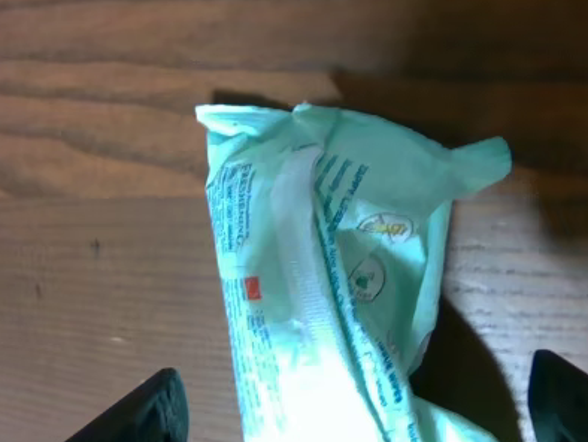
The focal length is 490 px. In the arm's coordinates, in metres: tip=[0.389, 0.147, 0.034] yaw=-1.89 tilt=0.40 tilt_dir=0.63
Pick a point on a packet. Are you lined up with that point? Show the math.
Packet: at (324, 318)
Spot straight below the gripper: (351, 390)
Gap right in the picture ≈ -0.006 m
Gap up in the picture ≈ 0.015 m
Picture right, in the arm's axes = (cos(yaw), sin(yaw)) = (cos(-1.89), sin(-1.89)) = (-0.314, -0.949)
Picture up, in the arm's axes = (-sin(yaw), cos(yaw)) = (0.949, -0.314)
Move = gap right × picture right + gap up × picture up = -0.006 × (-0.314, -0.949) + 0.015 × (0.949, -0.314) = (0.016, 0.001) m
Target = tip + move = (0.389, 0.147) + (0.016, 0.001) = (0.405, 0.148) m
Length of the move = √(0.016² + 0.001²) = 0.016 m
Lined up (within 0.02 m)? 0.016 < 0.02, so yes
